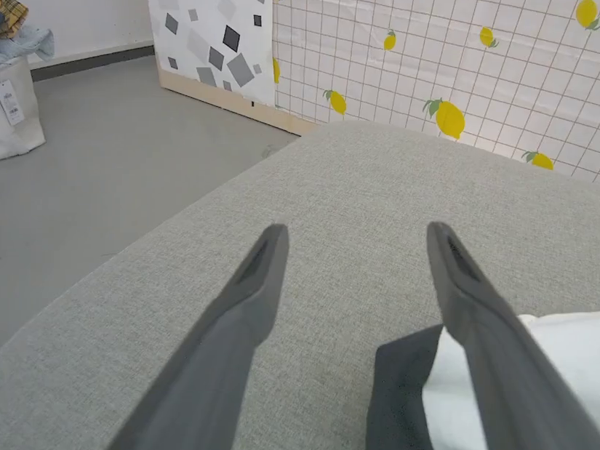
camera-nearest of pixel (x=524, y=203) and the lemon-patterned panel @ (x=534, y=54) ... pixel (x=524, y=203)
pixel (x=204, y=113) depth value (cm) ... 129.3
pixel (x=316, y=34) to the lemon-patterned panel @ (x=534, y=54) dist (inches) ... 21.7
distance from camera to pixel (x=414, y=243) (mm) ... 275
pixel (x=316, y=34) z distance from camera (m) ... 0.954
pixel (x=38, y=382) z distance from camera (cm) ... 21.5
